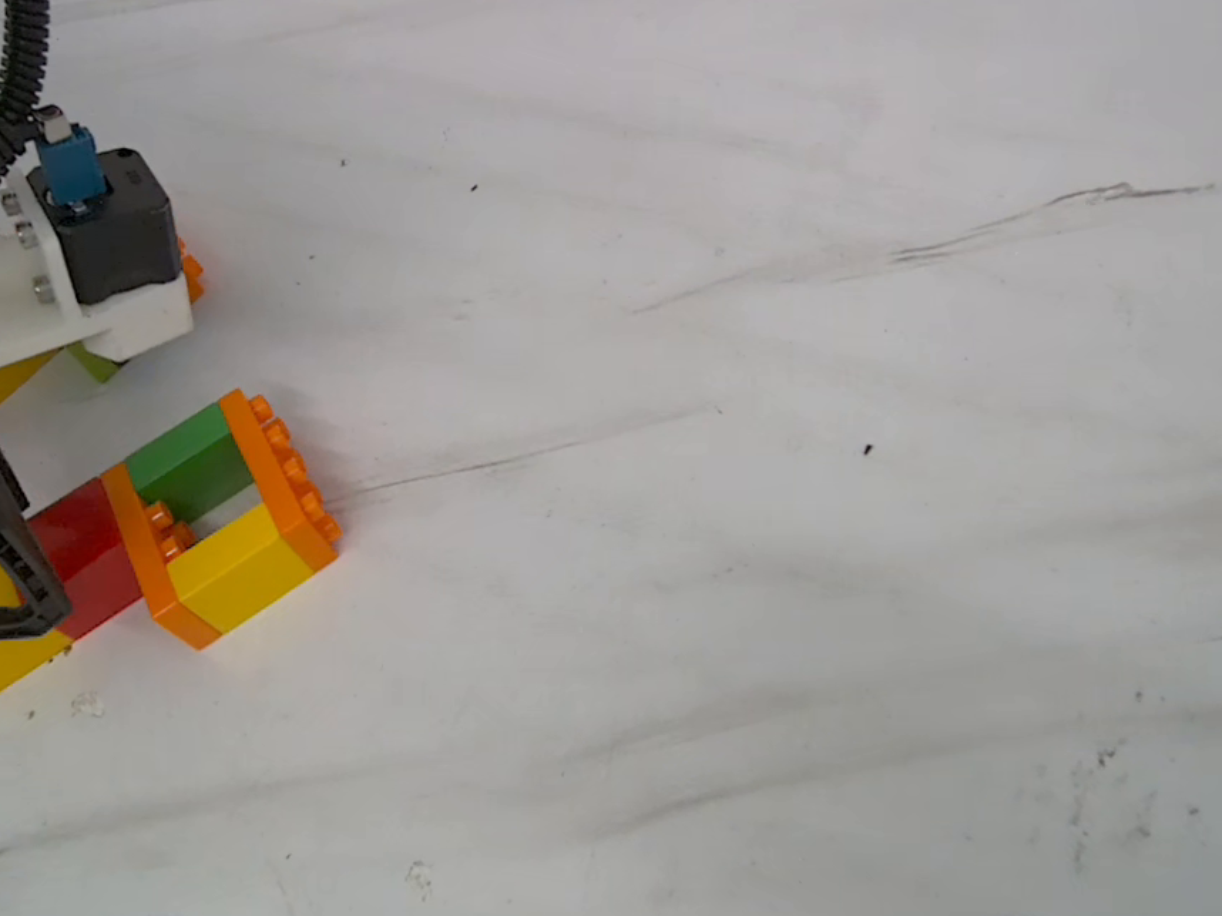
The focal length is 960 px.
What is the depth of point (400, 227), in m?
0.420
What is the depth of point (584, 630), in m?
0.323
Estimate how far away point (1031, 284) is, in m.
0.360
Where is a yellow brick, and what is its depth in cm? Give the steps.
Position in the image: (235, 570)
Endpoints: (185, 605), (285, 540)
Apparent span = √((285 - 185)² + (605 - 540)²) = 119 px
Real span ≈ 3.8 cm
Distance = focal length × real span / apparent span = 960 × 3.8 / 119 = 30.7 cm
